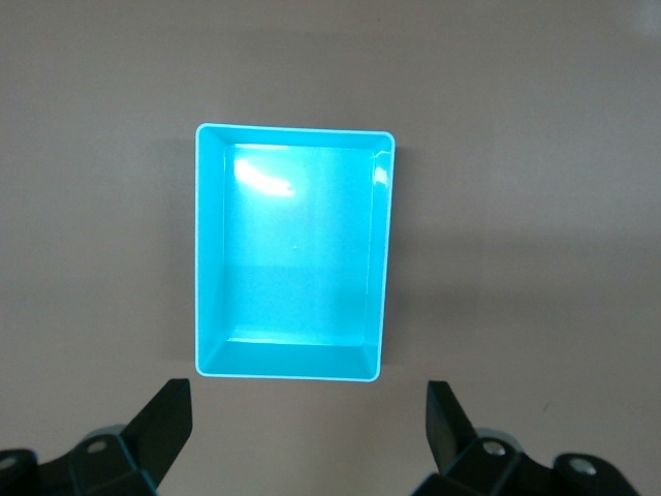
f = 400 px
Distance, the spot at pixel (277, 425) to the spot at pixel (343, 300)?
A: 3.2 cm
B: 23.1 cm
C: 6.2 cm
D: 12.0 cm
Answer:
B: 23.1 cm
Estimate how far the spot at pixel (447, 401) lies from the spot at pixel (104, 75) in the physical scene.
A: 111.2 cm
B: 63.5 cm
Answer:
B: 63.5 cm
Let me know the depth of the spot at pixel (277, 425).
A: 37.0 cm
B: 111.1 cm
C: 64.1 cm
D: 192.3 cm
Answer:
C: 64.1 cm
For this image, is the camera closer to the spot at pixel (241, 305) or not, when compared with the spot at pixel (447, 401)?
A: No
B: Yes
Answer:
A: No
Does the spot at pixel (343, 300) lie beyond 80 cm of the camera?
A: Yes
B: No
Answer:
B: No
